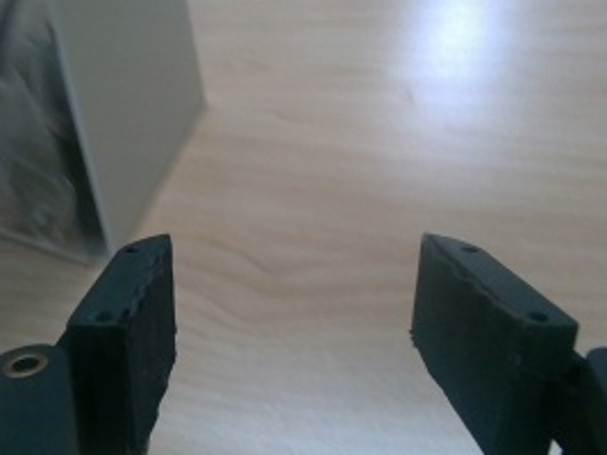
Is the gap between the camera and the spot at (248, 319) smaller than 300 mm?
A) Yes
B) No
A)
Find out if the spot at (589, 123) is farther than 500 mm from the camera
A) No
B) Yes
A)
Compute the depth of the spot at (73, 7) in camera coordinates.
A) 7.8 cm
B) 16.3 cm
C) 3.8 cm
B)
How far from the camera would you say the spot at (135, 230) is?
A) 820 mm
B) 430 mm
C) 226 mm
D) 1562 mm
C)
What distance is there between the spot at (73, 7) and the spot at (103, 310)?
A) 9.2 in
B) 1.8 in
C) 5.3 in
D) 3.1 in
C)
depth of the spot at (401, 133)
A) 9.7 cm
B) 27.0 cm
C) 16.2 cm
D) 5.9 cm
B)
